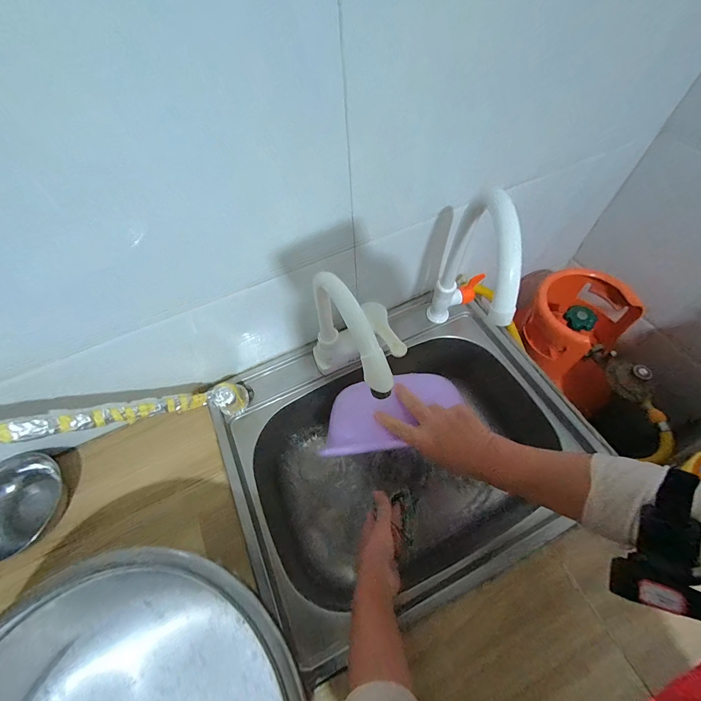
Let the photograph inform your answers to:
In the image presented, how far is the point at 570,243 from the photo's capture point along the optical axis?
788 mm

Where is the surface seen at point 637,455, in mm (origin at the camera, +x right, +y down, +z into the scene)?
(528, 193, 622)

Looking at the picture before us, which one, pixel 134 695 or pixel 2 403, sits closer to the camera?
pixel 134 695

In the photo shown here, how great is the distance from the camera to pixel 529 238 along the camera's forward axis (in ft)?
2.751

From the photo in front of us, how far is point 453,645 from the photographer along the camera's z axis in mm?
399

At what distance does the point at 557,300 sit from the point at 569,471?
0.566 m

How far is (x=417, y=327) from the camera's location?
2.136 ft

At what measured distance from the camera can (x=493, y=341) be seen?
599 mm

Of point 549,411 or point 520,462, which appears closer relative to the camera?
point 520,462

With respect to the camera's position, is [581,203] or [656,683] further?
[581,203]

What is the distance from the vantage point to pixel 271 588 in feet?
1.413

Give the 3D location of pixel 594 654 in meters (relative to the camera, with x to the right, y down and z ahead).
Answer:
(0.280, 0.349, 0.388)

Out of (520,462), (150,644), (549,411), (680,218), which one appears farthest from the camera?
(680,218)

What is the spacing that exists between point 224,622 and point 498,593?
0.336 metres

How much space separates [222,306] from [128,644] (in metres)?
0.441

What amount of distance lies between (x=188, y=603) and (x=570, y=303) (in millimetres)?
873

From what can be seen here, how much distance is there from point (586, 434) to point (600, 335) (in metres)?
0.351

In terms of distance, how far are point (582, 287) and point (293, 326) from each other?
0.621 metres

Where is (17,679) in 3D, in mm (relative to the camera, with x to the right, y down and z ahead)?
(-355, 351, 361)

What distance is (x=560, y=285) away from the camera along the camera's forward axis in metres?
0.756

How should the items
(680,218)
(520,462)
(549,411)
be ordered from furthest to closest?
(680,218) > (549,411) > (520,462)

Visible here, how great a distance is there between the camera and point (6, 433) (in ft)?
1.181

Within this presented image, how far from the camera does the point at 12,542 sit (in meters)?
0.487
